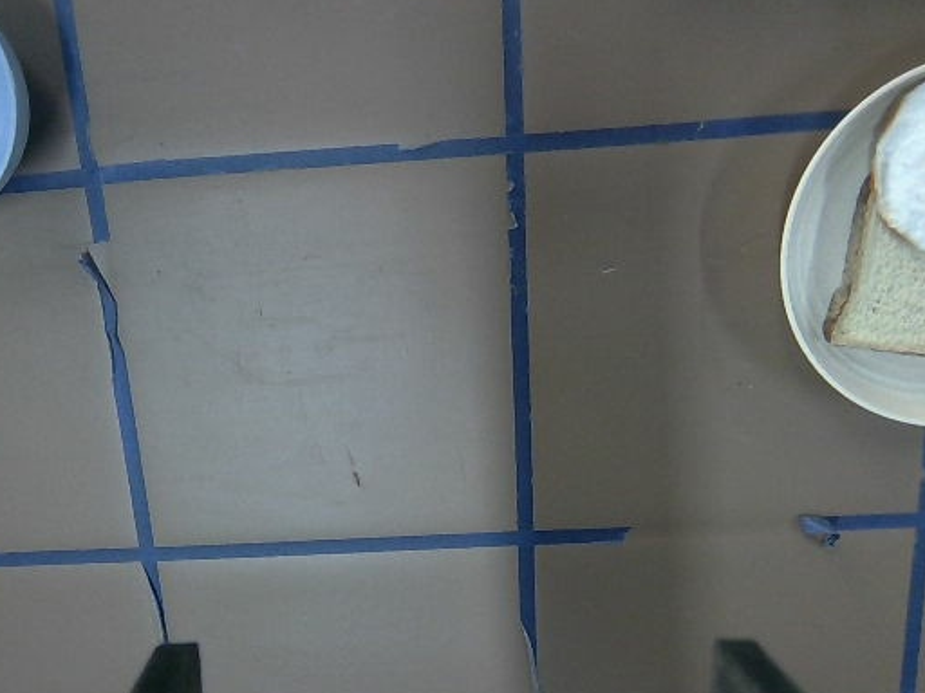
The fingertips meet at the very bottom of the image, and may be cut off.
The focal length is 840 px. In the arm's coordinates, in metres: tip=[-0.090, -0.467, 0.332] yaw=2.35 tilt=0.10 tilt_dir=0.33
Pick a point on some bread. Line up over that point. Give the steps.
Bread: pixel (895, 300)
Spot straight below the gripper: (434, 342)
Error right in the picture ≈ 0.249 m
Error up in the picture ≈ 0.024 m
Picture right, in the arm's axes = (cos(yaw), sin(yaw)) = (cos(2.35), sin(2.35)) = (-0.703, 0.711)
Picture up, in the arm's axes = (-sin(yaw), cos(yaw)) = (-0.711, -0.703)
Move = error right × picture right + error up × picture up = 0.249 × (-0.703, 0.711) + 0.024 × (-0.711, -0.703) = (-0.192, 0.160) m
Goal = tip + move = (-0.090, -0.467) + (-0.192, 0.160) = (-0.282, -0.307) m
Length of the move = √((-0.192)² + 0.160²) = 0.250 m
Lined up already (within 0.02 m)? 0.250 ≥ 0.02, so no
